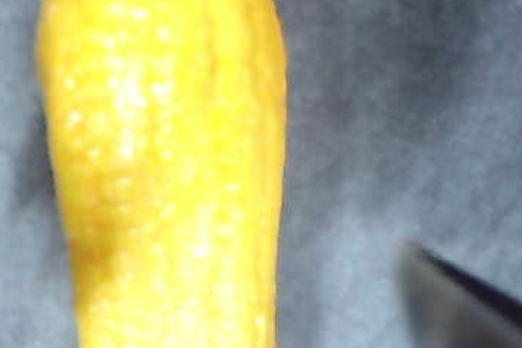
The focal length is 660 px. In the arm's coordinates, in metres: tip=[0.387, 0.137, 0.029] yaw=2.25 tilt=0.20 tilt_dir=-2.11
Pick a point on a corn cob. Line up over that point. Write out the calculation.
Corn cob: pixel (168, 204)
Where the gripper would land: (186, 256)
Gap right in the image ≈ -0.002 m
Gap up in the image ≈ 0.018 m
Image right, in the arm's axes = (cos(yaw), sin(yaw)) = (cos(2.25), sin(2.25)) = (-0.628, 0.778)
Image up, in the arm's axes = (-sin(yaw), cos(yaw)) = (-0.778, -0.628)
Move = gap right * image right + gap up * image up = -0.002 * (-0.628, 0.778) + 0.018 * (-0.778, -0.628) = (-0.013, -0.013) m
Target = tip + move = (0.387, 0.137) + (-0.013, -0.013) = (0.374, 0.124) m
Length of the move = sqrt((-0.013)^2 + (-0.013)^2) = 0.018 m
Already lined up (within 0.02 m)? 0.018 < 0.02, so yes
